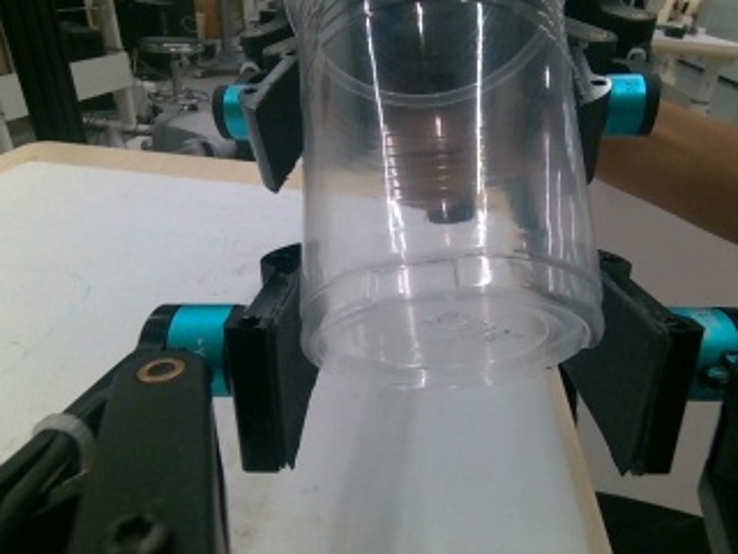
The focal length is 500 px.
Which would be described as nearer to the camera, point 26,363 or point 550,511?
point 550,511

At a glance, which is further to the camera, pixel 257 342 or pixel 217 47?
pixel 217 47

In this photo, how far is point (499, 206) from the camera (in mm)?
79

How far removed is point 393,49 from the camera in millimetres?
83

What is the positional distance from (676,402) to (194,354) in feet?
0.249

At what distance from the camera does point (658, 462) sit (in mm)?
82

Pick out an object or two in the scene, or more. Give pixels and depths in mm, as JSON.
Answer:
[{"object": "cup", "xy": [448, 231], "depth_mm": 77}]

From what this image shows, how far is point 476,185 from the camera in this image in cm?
7.9

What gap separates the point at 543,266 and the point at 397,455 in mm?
192

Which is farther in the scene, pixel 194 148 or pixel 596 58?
pixel 194 148

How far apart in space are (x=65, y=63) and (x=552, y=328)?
56.92 inches

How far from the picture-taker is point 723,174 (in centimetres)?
26.1

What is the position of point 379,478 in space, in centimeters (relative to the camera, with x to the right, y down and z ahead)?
(0.5, 9.5, 23.6)

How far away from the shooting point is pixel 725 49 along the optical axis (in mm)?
2281

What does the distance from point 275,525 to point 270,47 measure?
0.613ft

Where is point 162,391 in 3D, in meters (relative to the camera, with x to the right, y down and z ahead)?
(-0.027, 0.015, 0.067)

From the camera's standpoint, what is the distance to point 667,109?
0.260 m

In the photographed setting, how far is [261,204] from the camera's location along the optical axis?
0.488 m
